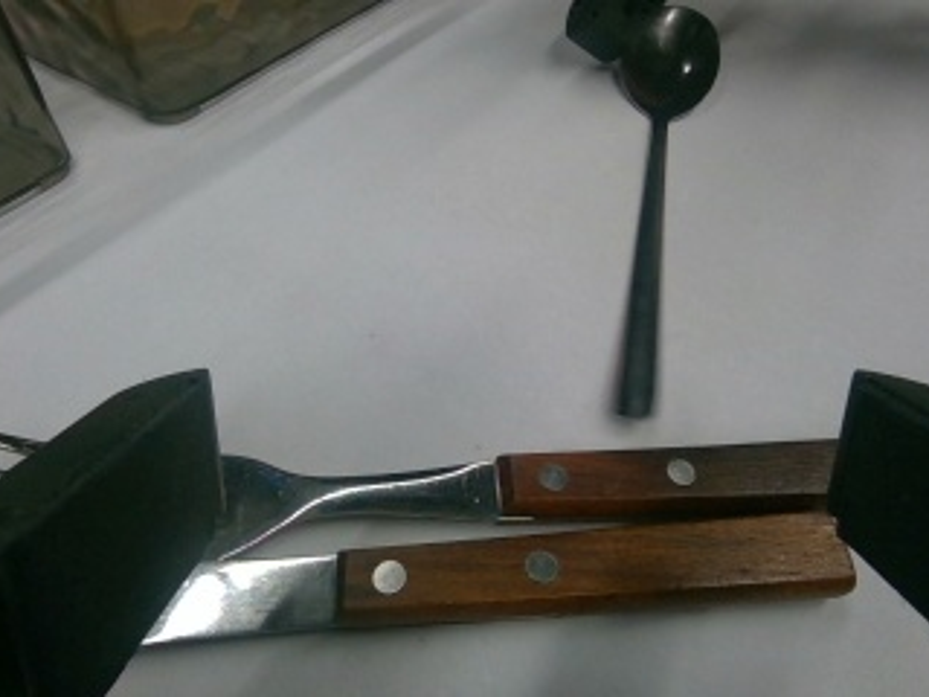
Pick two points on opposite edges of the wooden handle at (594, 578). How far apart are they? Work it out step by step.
True span: about 1.4 cm
Opposite edges: (592, 533), (597, 611)
Span in pixels = sqrt((597 - 592)^2 + (611 - 533)^2) = 78 px
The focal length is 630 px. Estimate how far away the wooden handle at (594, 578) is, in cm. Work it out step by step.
Distance from the camera = focal length * true span / span in pixels = 630 * 1.4 / 78 = 11.3 cm
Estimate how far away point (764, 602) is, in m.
0.124
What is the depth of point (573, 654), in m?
0.115
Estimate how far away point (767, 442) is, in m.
0.148
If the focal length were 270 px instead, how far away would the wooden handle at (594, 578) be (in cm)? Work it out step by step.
Distance from the camera = focal length * true span / span in pixels = 270 * 1.4 / 78 = 4.8 cm
